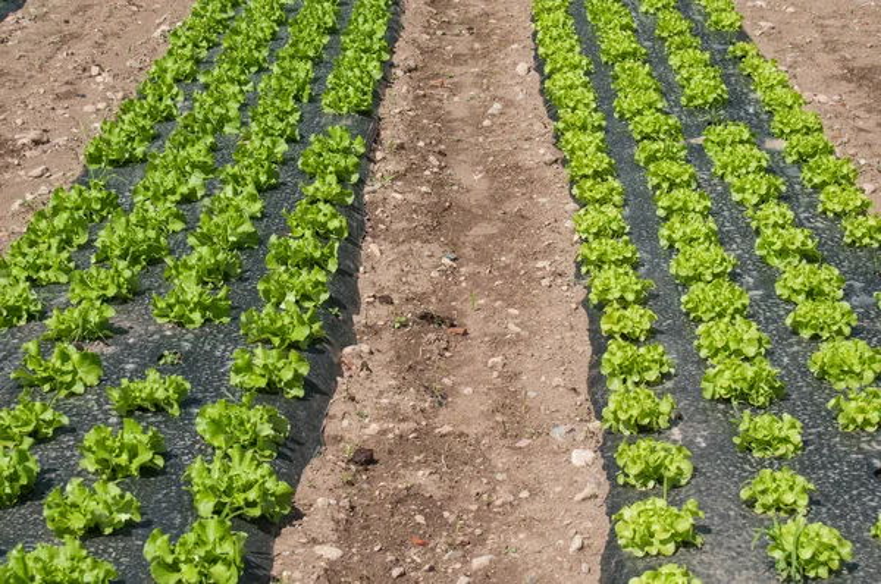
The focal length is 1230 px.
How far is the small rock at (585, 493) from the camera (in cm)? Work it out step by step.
Edges: (573, 498), (598, 490)
True span: about 20.3 cm
Apparent span = sqrt((598 - 573)^2 + (498 - 490)^2) = 26 px
Depth = focal length * true span / apparent span = 1230 * 20.3 / 26 = 960.3 cm
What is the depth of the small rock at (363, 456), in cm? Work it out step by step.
Edges: (348, 459), (375, 459)
True span: about 22.0 cm
Apparent span = 375 - 348 = 27 px
Depth = focal length * true span / apparent span = 1230 * 22.0 / 27 = 1002.2 cm
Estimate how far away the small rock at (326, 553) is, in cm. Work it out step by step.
Edges: (313, 548), (342, 555)
True span: about 21.6 cm
Apparent span = sqrt((342 - 313)^2 + (555 - 548)^2) = 30 px
Depth = focal length * true span / apparent span = 1230 * 21.6 / 30 = 885.6 cm
